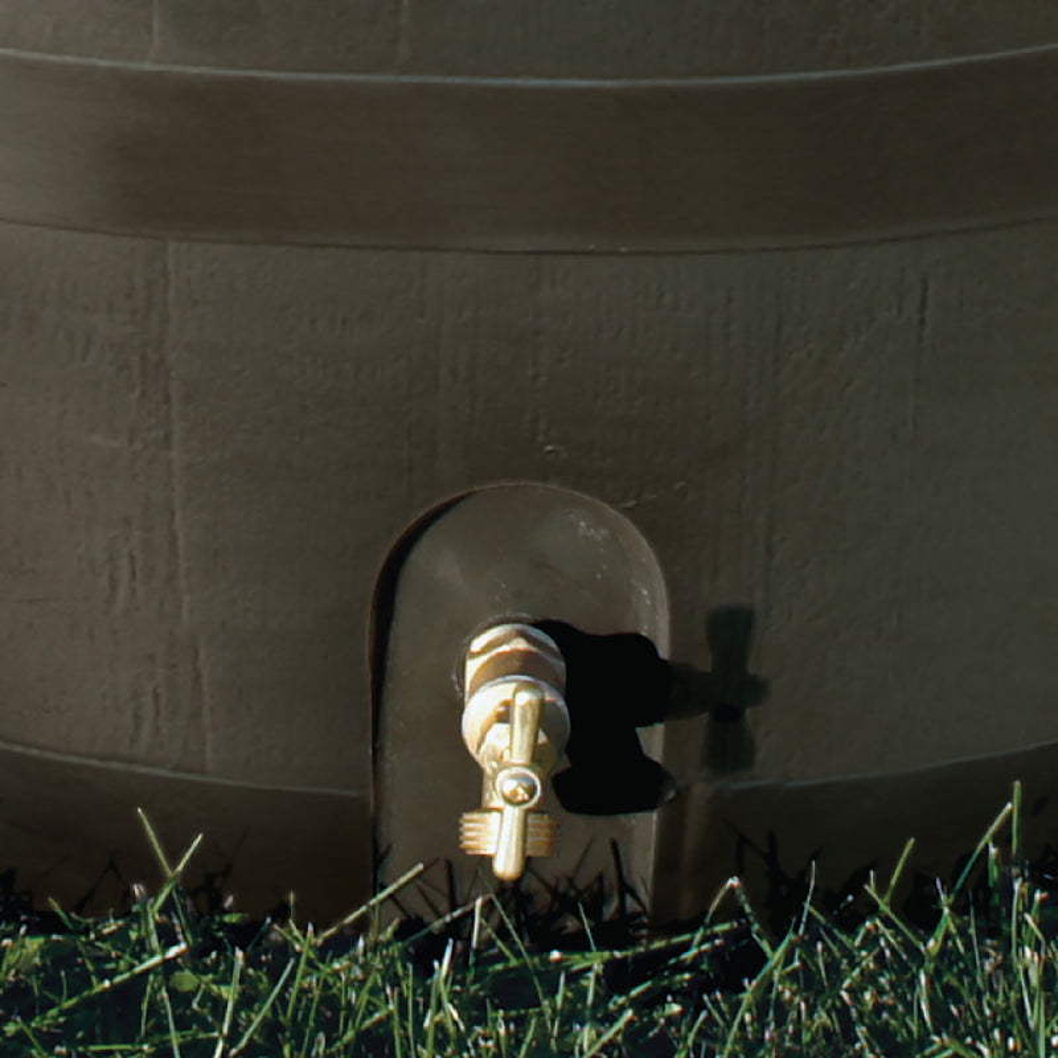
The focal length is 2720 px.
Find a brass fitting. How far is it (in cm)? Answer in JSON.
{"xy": [512, 742], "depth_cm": 82.4}
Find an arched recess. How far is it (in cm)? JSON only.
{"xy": [434, 638], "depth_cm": 86.7}
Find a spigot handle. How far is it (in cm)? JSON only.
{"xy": [517, 783], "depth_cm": 81.8}
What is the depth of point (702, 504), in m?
0.833
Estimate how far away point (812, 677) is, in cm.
86.1
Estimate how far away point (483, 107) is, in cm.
77.6
